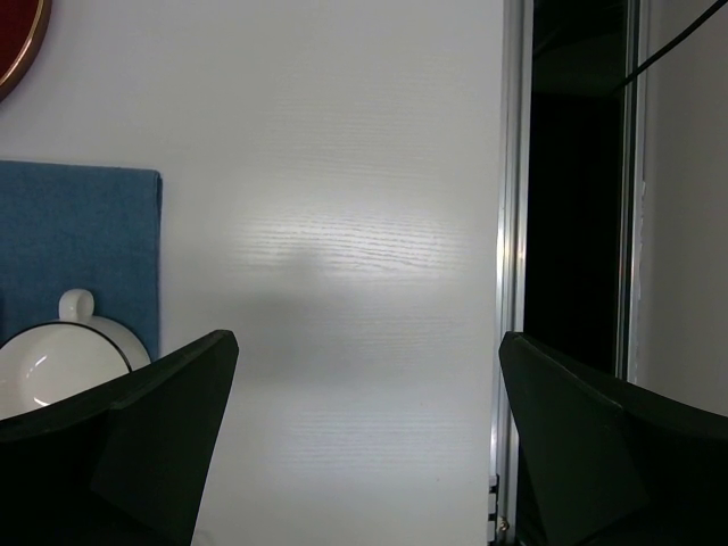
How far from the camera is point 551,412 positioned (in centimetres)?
10.7

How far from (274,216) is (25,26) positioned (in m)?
0.240

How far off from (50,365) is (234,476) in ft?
0.577

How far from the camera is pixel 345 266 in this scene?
15.89 inches

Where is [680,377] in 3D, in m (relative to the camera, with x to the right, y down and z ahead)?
(0.325, 0.104, 0.467)

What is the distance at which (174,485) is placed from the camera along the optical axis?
0.106 m

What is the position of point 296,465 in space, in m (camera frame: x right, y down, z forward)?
(-0.069, 0.170, 0.406)

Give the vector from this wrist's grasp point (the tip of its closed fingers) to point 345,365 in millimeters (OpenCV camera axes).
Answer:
(-22, 58, 259)

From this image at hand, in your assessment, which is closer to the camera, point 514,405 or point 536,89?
point 514,405

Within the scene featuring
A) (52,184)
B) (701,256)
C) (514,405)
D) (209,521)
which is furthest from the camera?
(701,256)

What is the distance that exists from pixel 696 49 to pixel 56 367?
662 millimetres

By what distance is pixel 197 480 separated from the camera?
0.119 metres

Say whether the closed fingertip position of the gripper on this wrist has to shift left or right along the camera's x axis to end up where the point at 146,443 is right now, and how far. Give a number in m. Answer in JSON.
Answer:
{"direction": "left", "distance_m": 0.045}

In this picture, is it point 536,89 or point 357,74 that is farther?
point 536,89

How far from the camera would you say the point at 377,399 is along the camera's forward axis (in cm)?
41.4

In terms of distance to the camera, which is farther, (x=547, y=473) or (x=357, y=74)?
(x=357, y=74)

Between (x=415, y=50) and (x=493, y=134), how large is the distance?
0.104 metres

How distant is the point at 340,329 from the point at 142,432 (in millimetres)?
315

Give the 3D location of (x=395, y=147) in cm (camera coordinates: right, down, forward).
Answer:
(2.1, -11.9, 40.5)

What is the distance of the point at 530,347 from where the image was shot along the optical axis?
0.404ft

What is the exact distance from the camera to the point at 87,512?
75 millimetres

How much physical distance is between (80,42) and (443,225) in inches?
13.46

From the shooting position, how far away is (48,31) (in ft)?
1.180

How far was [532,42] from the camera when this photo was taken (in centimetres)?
45.9

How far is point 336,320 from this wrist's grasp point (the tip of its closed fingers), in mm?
258

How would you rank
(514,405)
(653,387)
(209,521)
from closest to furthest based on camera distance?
1. (514,405)
2. (209,521)
3. (653,387)

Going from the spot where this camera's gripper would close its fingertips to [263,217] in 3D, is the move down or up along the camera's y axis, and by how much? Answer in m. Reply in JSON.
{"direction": "up", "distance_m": 0.075}
